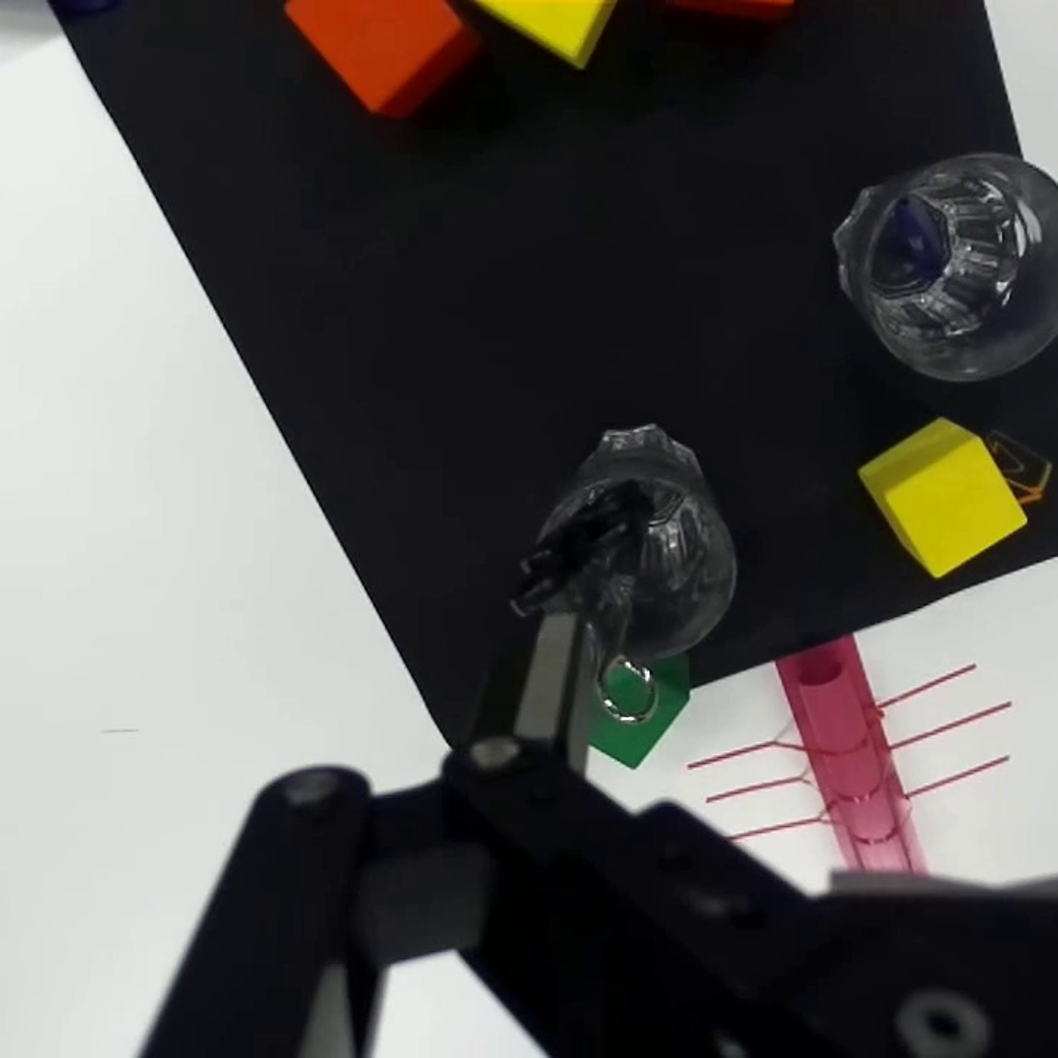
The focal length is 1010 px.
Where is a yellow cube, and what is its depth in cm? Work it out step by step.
Pixel: (935, 482)
Opposite edges: (908, 438), (979, 551)
Size in pixels = sqrt((979 - 908)**2 + (551 - 438)**2) = 133 px
True size ~ 6.3 cm
Distance from the camera = focal length * true size / size in pixels = 1010 * 6.3 / 133 = 47.8 cm
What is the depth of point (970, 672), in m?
0.543
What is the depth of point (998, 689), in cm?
54.6
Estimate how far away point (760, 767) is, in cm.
56.1
